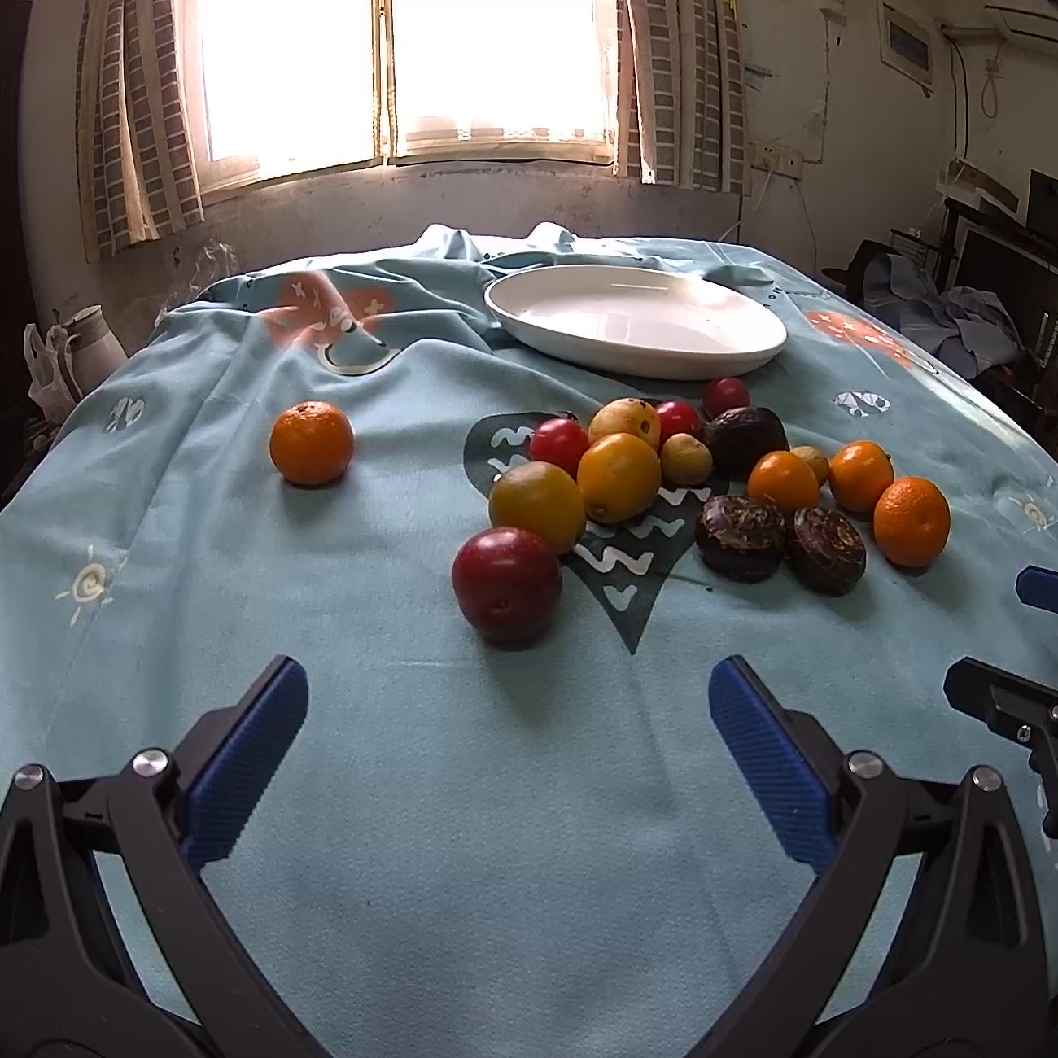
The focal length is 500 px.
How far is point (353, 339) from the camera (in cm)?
36.9
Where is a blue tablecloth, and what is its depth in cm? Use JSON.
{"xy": [360, 814], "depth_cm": 12.6}
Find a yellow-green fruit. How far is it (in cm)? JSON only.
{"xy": [536, 505], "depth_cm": 19.4}
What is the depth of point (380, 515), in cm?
23.1
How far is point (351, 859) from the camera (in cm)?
11.5
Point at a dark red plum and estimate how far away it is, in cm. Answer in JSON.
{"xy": [506, 585], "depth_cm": 16.2}
